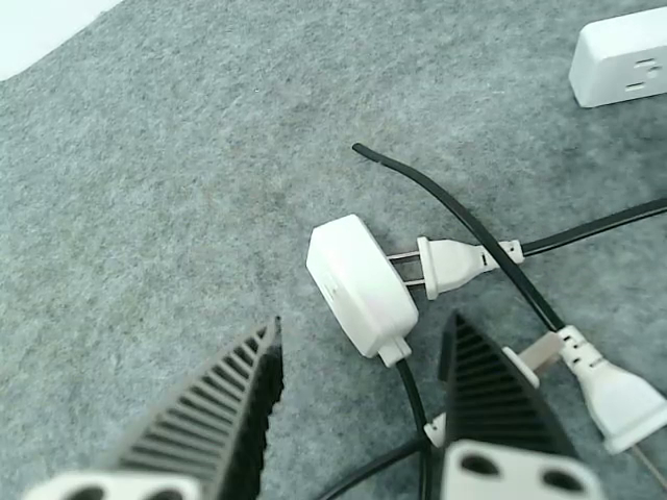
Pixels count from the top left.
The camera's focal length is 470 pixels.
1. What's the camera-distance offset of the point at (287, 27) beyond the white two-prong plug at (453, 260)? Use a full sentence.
Seen from the camera, the point at (287, 27) lies further off than the white two-prong plug at (453, 260) by about 11.0 cm.
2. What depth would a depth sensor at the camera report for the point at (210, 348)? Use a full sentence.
The point at (210, 348) appears at a camera distance of 20.9 cm.
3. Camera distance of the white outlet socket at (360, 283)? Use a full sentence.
The camera's distance to the white outlet socket at (360, 283) comes out to 17.1 cm.
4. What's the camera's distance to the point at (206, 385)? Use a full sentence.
The point at (206, 385) is at a depth of 9.7 cm.
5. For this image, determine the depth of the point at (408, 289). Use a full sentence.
Relative to the camera, the point at (408, 289) sits at a depth of 19.1 cm.
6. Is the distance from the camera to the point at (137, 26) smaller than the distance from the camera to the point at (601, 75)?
no
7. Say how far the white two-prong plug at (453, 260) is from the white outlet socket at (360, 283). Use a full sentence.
Measured in 3D, the distance from the white two-prong plug at (453, 260) to the white outlet socket at (360, 283) is 4.0 cm.
